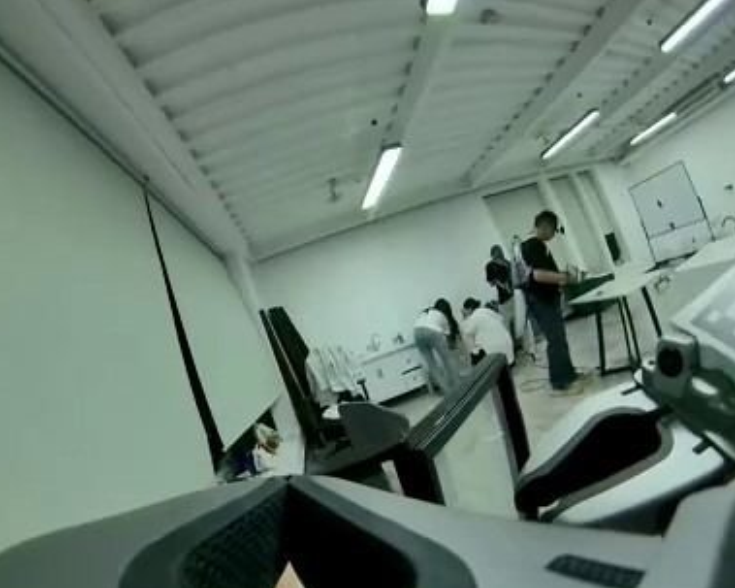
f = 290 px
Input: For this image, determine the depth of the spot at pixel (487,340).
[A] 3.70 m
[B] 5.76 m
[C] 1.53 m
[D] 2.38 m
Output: [A]
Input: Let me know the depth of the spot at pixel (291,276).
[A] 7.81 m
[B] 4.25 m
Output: [B]
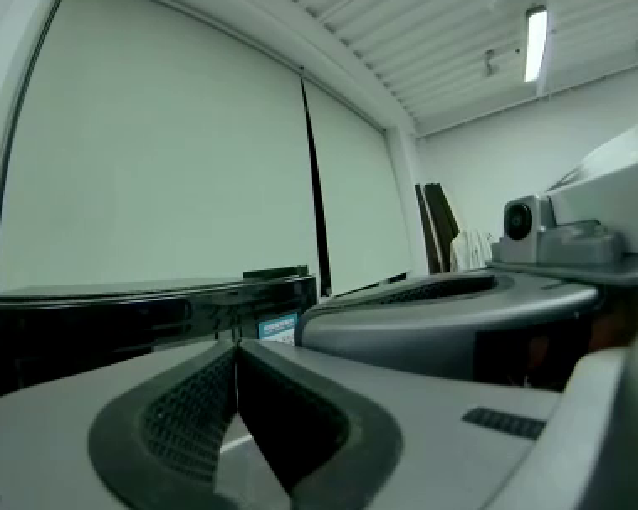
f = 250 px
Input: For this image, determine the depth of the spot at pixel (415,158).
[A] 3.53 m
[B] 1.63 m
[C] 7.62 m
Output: [A]
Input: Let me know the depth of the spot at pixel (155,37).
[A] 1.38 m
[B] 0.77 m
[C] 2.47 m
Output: [B]
